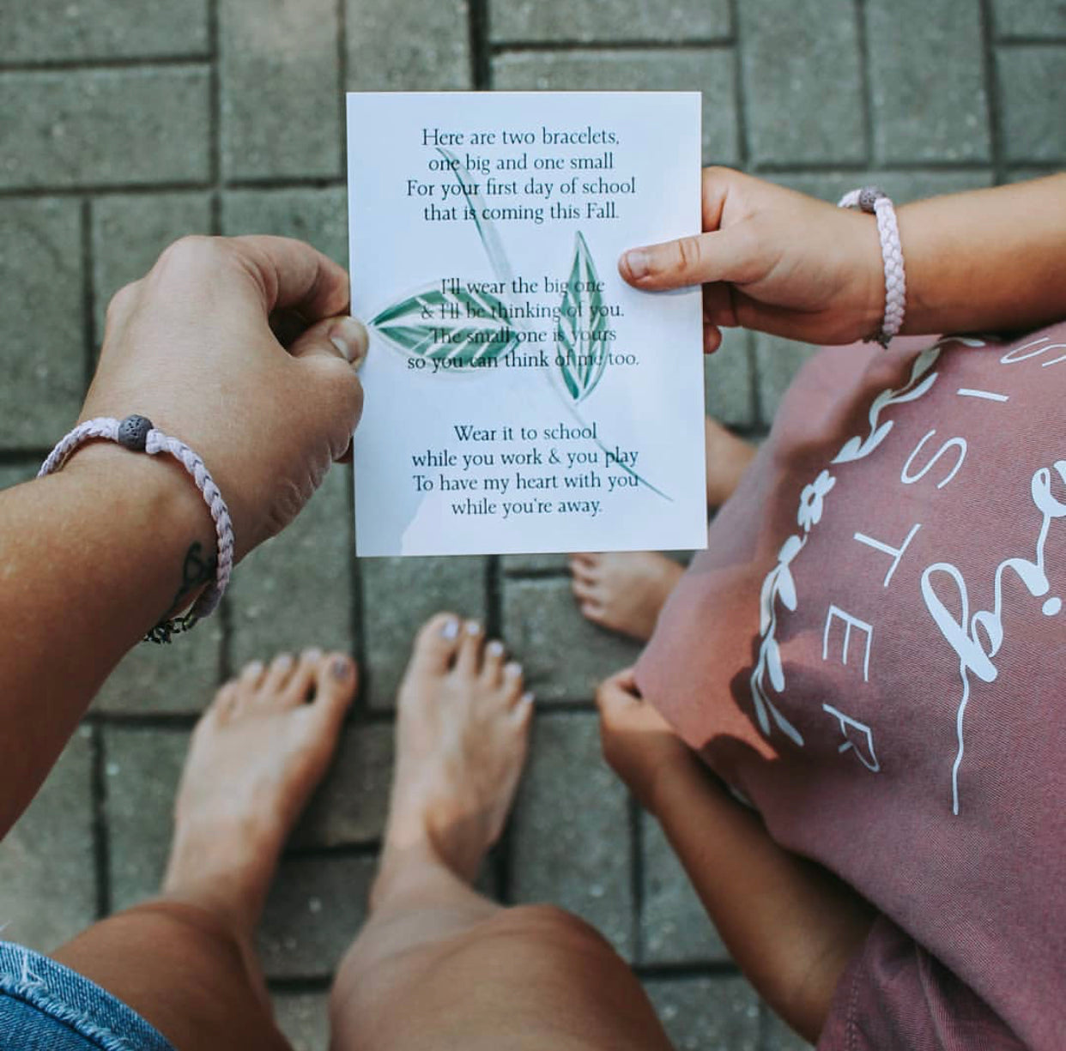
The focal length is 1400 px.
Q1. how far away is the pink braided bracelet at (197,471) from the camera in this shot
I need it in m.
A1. About 0.454 metres

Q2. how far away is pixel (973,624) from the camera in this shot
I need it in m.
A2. About 0.488 metres

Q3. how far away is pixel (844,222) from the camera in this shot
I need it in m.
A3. About 0.539 metres

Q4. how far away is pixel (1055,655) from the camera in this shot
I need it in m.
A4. About 0.466 metres

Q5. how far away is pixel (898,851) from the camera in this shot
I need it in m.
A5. About 0.513 metres

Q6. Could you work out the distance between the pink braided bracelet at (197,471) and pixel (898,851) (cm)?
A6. About 28.5 centimetres

